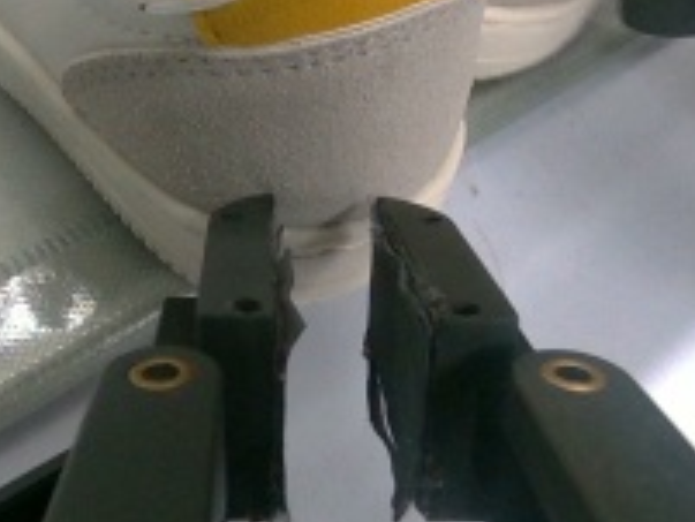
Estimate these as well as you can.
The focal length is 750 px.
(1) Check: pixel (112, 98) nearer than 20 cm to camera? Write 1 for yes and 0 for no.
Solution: 1
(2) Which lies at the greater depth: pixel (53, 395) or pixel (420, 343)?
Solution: pixel (53, 395)
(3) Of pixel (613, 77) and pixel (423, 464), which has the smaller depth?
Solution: pixel (423, 464)
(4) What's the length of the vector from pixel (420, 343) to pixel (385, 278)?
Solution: 1.3 cm
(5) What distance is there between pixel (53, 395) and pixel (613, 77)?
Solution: 15.4 cm
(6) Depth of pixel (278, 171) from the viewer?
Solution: 9.2 cm
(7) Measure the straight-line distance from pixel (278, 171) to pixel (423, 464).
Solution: 3.9 cm
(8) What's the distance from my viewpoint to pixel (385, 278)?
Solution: 9.1 cm
